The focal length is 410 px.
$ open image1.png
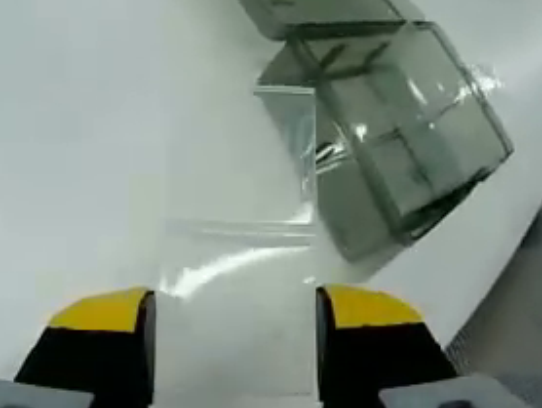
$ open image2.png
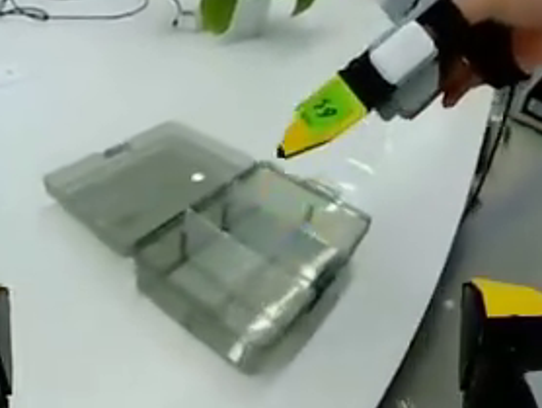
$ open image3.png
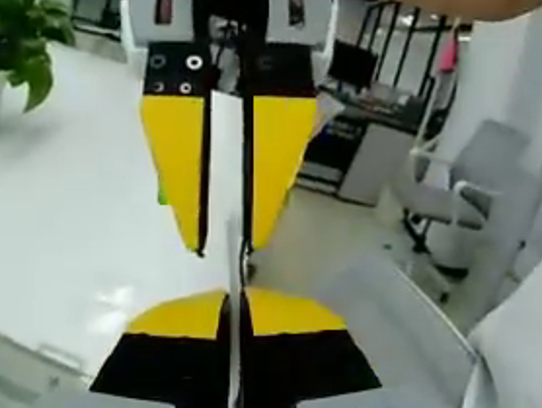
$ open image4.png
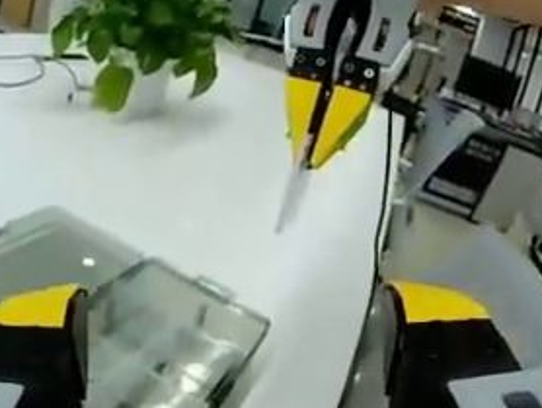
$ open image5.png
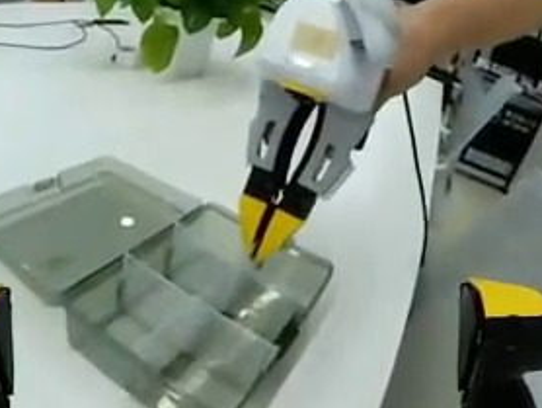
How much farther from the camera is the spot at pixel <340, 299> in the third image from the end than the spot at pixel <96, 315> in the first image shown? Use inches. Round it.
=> 10 in
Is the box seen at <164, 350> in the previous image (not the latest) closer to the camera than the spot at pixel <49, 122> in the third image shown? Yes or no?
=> Yes
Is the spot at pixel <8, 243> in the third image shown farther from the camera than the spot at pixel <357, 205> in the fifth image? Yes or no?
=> No
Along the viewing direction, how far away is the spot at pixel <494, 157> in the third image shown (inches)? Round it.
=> Approx. 77 in
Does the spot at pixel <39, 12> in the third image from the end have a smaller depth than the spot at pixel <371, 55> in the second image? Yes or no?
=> No
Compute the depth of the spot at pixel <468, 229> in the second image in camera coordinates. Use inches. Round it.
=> Approx. 16 in
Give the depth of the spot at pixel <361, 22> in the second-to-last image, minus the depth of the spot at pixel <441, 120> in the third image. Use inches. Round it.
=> -107 in
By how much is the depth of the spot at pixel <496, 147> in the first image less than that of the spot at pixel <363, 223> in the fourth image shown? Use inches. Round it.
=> 15 in
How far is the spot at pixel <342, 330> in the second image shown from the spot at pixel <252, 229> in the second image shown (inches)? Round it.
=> Approx. 5 in
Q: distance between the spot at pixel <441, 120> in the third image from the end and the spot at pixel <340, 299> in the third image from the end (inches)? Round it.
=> Approx. 117 in
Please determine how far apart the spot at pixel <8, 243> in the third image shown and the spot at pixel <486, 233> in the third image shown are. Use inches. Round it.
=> Approx. 79 in
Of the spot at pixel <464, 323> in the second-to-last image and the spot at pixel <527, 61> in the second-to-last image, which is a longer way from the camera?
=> The spot at pixel <527, 61> in the second-to-last image
